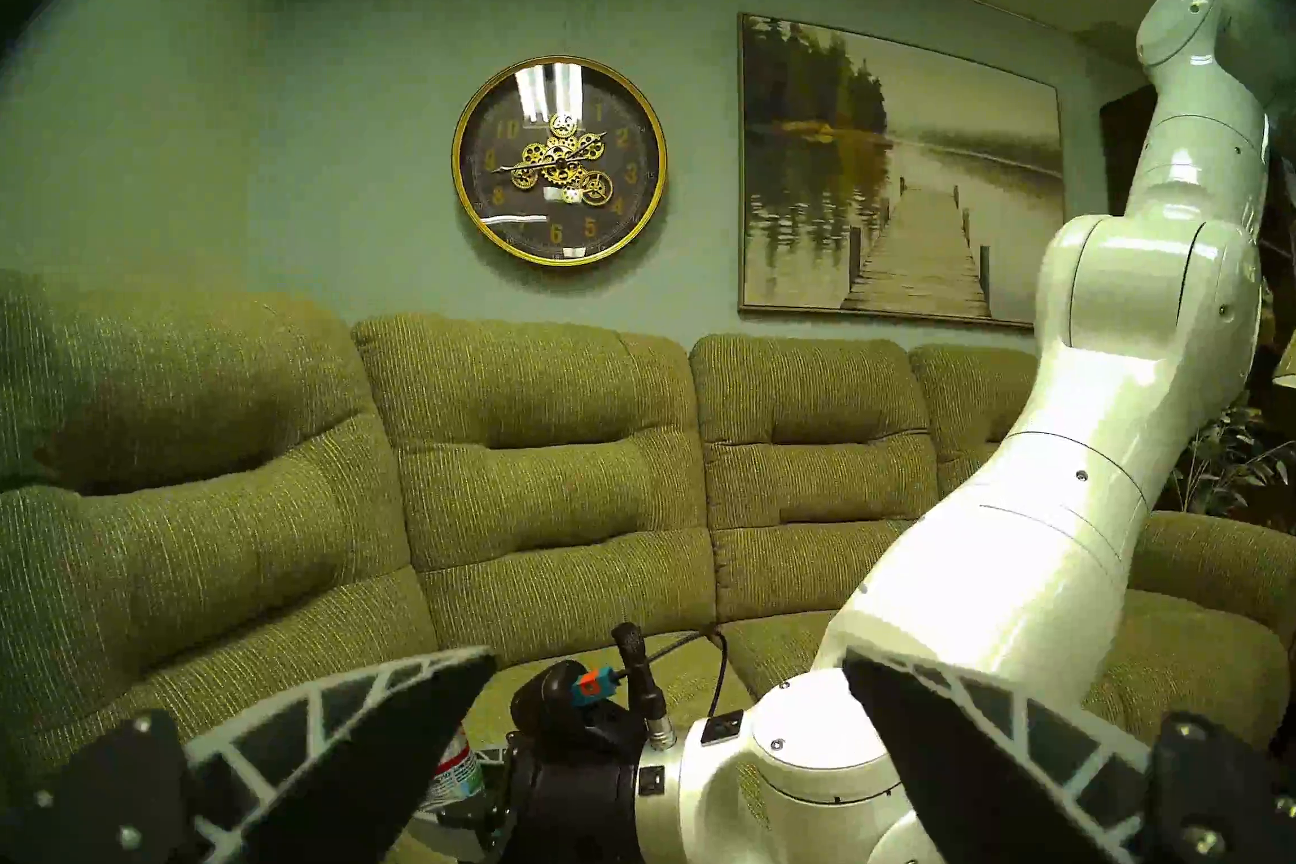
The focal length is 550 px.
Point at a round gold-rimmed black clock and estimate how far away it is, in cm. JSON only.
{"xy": [556, 141], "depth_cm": 142.7}
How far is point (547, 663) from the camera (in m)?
0.964
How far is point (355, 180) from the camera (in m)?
1.396
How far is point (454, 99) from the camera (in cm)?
138.8
